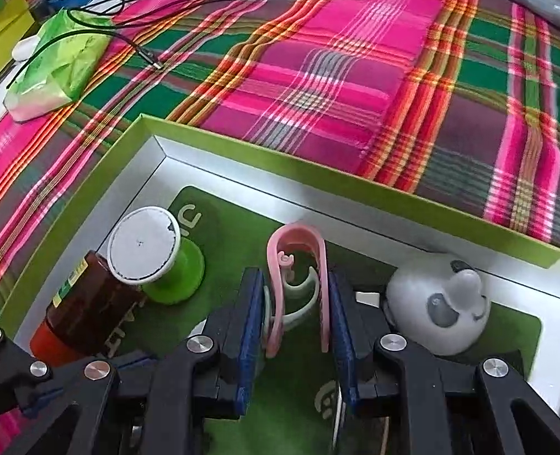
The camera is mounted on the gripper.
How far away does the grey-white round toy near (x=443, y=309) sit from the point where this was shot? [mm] It's roughly 100 mm from the lens.
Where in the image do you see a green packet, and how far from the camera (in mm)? (x=57, y=67), 229 mm
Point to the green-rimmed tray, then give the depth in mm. (x=161, y=149), 182 mm
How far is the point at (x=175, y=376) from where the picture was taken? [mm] Depth: 70 mm.
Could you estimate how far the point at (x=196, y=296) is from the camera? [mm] About 144 mm from the camera.
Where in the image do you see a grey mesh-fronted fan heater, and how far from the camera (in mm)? The camera can't see the grey mesh-fronted fan heater from here.
